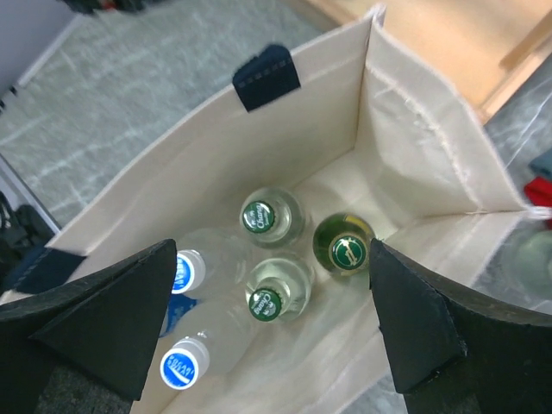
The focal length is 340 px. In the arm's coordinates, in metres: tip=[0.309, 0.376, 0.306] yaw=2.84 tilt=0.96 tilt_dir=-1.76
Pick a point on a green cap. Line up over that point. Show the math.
Green cap: at (265, 302)
Where the gripper would land: (311, 236)
Gap right in the image ≈ -0.030 m
Gap up in the image ≈ -0.051 m
Image right, in the arm's axes = (cos(yaw), sin(yaw)) = (cos(2.84), sin(2.84)) = (-0.955, 0.297)
Image up, in the arm's axes = (-sin(yaw), cos(yaw)) = (-0.297, -0.955)
Move = gap right × image right + gap up × image up = -0.030 × (-0.955, 0.297) + (-0.051) × (-0.297, -0.955) = (0.044, 0.040) m
Target = tip + move = (0.309, 0.376) + (0.044, 0.040) = (0.353, 0.416) m
Length of the move = √(0.044² + 0.040²) = 0.059 m
Already lined up (within 0.02 m)? 0.059 ≥ 0.02, so no
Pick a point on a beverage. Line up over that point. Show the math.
Beverage: at (279, 285)
Where the gripper would land: (311, 236)
Gap right in the image ≈ -0.023 m
Gap up in the image ≈ -0.041 m
Image right, in the arm's axes = (cos(yaw), sin(yaw)) = (cos(2.84), sin(2.84)) = (-0.955, 0.297)
Image up, in the arm's axes = (-sin(yaw), cos(yaw)) = (-0.297, -0.955)
Move = gap right × image right + gap up × image up = -0.023 × (-0.955, 0.297) + (-0.041) × (-0.297, -0.955) = (0.034, 0.032) m
Target = tip + move = (0.309, 0.376) + (0.034, 0.032) = (0.343, 0.408) m
Length of the move = √(0.034² + 0.032²) = 0.047 m
Already lined up (within 0.02 m)? 0.047 ≥ 0.02, so no
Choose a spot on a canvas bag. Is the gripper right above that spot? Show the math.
Canvas bag: at (376, 140)
Where the gripper would land: (311, 236)
Gap right in the image ≈ 0.059 m
Gap up in the image ≈ 0.079 m
Image right, in the arm's axes = (cos(yaw), sin(yaw)) = (cos(2.84), sin(2.84)) = (-0.955, 0.297)
Image up, in the arm's axes = (-sin(yaw), cos(yaw)) = (-0.297, -0.955)
Move = gap right × image right + gap up × image up = 0.059 × (-0.955, 0.297) + 0.079 × (-0.297, -0.955) = (-0.080, -0.058) m
Target = tip + move = (0.309, 0.376) + (-0.080, -0.058) = (0.229, 0.318) m
Length of the move = √((-0.080)² + (-0.058)²) = 0.099 m
Lined up (within 0.02 m)? 0.099 ≥ 0.02, so no
